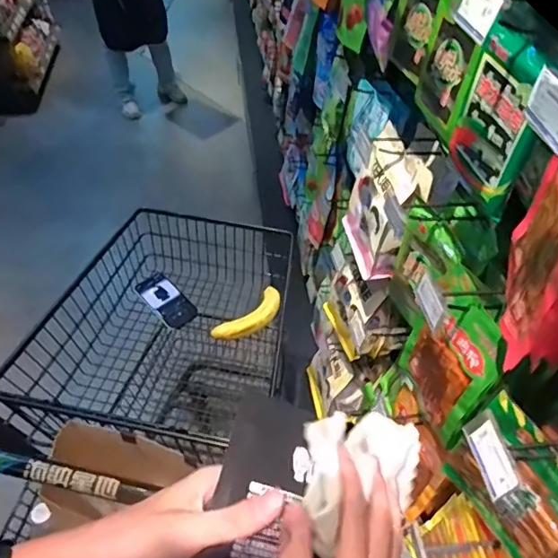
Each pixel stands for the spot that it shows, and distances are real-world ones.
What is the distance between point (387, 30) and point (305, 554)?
2.769ft

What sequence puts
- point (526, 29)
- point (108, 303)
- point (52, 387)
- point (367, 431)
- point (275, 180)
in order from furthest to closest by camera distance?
point (275, 180), point (108, 303), point (52, 387), point (526, 29), point (367, 431)

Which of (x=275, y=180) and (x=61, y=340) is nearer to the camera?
(x=61, y=340)

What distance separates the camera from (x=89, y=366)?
3.399 feet

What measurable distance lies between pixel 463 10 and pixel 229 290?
799 mm

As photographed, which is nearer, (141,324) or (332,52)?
(141,324)

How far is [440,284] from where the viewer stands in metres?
0.684

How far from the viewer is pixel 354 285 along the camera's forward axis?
1.185 metres

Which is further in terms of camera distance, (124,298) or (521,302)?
(124,298)

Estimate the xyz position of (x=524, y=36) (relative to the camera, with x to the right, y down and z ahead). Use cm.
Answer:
(25.8, -25.5, 52.8)

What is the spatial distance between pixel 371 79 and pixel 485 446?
83.6cm

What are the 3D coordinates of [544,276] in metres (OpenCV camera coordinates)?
(0.252, -0.002, 0.477)

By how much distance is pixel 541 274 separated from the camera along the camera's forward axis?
48.7 centimetres

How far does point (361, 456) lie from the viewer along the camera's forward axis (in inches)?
15.51

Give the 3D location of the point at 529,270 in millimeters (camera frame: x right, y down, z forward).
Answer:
(261, -9, 522)

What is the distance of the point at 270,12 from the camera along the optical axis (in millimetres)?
2516

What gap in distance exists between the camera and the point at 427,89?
74.3cm

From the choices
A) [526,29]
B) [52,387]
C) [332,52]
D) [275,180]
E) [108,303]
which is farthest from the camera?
[275,180]

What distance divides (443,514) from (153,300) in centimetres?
73.0

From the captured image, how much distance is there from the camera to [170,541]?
0.309 metres

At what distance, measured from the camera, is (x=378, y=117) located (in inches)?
43.31

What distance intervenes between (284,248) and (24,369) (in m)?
0.578

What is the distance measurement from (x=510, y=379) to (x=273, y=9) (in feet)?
7.711
